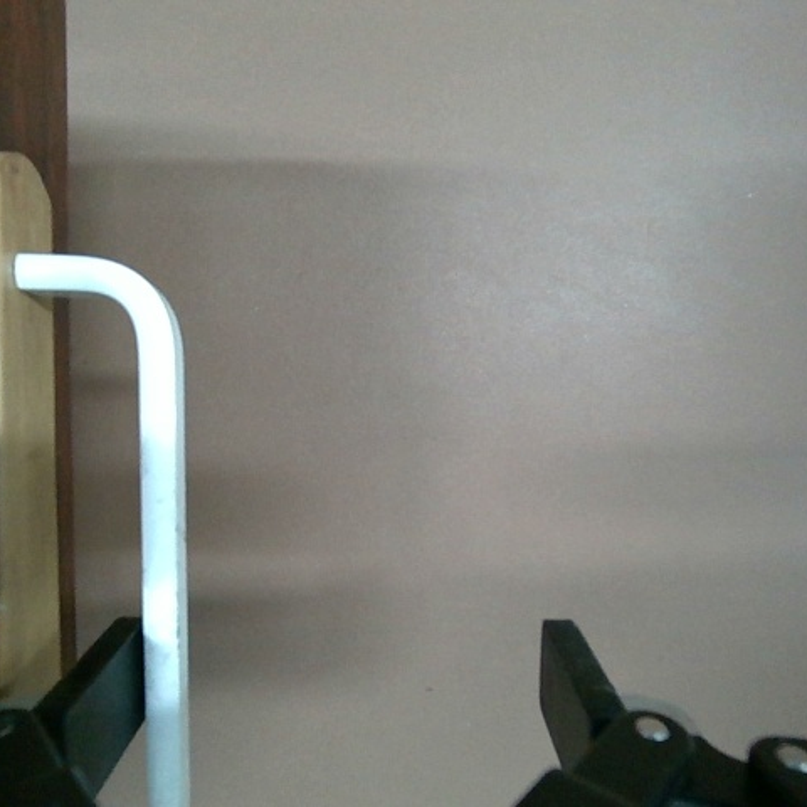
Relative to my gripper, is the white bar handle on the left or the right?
left
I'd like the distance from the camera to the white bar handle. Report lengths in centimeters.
13.5
